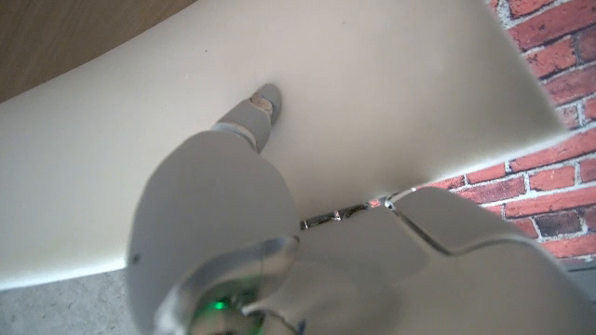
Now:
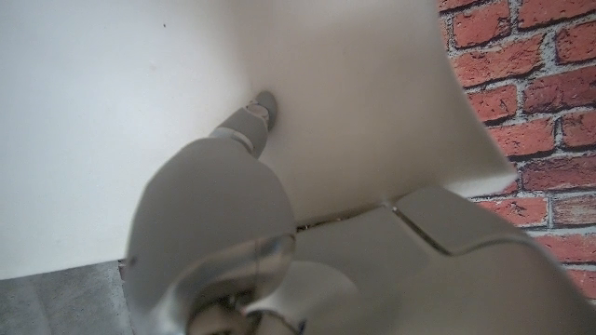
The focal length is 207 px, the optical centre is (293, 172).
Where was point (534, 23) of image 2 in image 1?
out of view
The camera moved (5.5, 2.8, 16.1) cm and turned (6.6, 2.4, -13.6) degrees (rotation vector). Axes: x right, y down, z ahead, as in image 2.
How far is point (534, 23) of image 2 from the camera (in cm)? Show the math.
In image 1: out of view, so can't triangulate
Depth ≈ 36.2 cm
